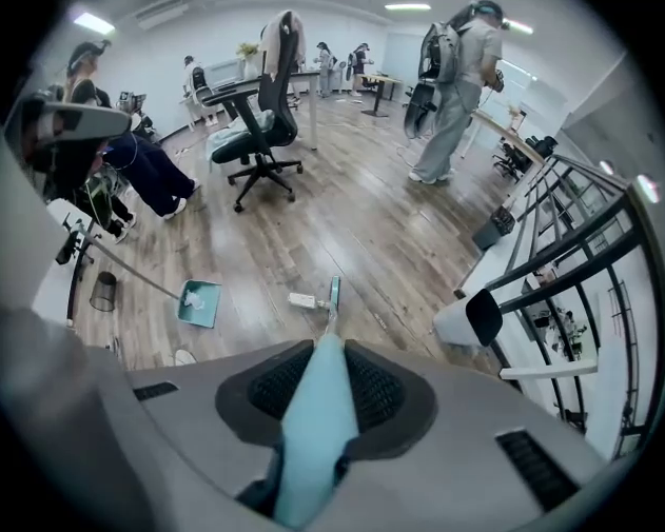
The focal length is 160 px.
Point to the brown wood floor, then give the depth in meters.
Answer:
(344,221), 1.020 meters

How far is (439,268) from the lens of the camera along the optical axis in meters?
0.91

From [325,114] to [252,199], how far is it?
245.9 cm

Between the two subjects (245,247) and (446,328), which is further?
(245,247)

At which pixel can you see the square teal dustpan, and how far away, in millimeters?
(198,306), 726 millimeters

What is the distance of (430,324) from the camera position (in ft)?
2.48

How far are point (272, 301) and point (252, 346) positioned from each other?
240mm

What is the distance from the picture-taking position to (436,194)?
123.9 cm

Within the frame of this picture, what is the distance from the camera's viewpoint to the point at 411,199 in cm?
117.0

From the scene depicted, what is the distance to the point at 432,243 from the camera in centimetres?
98.5

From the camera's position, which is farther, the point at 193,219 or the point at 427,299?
the point at 193,219

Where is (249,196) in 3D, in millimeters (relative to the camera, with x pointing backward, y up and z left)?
(-1107, 545, 653)

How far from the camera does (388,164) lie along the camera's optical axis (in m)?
1.39

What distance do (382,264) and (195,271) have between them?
1.15 m

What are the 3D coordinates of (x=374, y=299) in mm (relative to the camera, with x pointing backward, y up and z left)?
(-807, -176, -219)

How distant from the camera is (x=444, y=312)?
70.5 centimetres

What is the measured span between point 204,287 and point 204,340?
30.4 centimetres

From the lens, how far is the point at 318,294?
2.644 ft

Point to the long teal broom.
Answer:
(311, 449)

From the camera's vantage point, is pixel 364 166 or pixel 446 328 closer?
pixel 446 328
